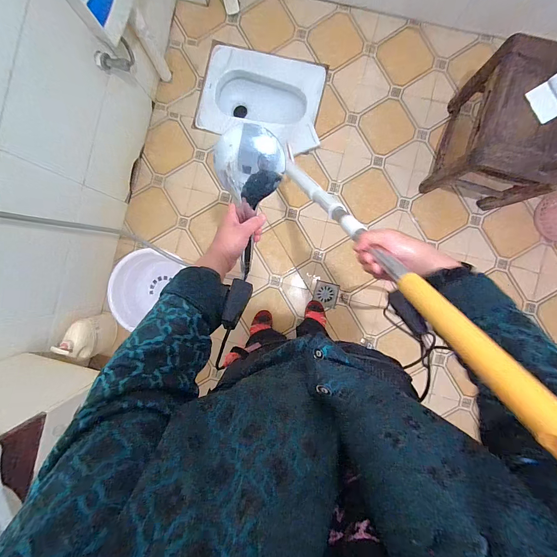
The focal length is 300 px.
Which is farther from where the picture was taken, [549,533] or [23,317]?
[23,317]

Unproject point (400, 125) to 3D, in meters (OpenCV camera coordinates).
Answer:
(0.516, -0.644, 1.247)

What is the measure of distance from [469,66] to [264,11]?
0.876 metres

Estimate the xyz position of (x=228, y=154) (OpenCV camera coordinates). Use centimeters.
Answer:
(-8.0, -19.8, 47.4)

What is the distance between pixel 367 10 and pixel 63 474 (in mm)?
1705

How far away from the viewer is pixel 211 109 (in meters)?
1.266

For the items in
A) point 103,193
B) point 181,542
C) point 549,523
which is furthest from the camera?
point 103,193

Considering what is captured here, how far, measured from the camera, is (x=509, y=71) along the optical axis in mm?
883

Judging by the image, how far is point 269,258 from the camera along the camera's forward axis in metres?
1.259

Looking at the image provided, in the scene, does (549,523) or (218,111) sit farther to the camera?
(218,111)

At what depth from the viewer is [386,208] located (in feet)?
4.074

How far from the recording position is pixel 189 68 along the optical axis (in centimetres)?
125.4

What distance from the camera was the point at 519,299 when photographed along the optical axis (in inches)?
47.54

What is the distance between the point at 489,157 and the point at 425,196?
350mm

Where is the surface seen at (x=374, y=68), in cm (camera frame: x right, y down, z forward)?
(40.3, -87.7, 123.5)

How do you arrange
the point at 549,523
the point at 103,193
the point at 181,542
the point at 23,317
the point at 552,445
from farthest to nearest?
the point at 103,193
the point at 23,317
the point at 552,445
the point at 549,523
the point at 181,542

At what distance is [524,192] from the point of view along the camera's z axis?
38.95 inches

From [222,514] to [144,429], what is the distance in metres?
0.098

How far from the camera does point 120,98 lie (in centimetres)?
104.1

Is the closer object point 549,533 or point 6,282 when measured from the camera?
point 549,533

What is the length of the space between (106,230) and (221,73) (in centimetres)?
81.1

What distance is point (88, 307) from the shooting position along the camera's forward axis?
1.121 m

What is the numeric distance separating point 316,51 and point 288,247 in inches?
32.83
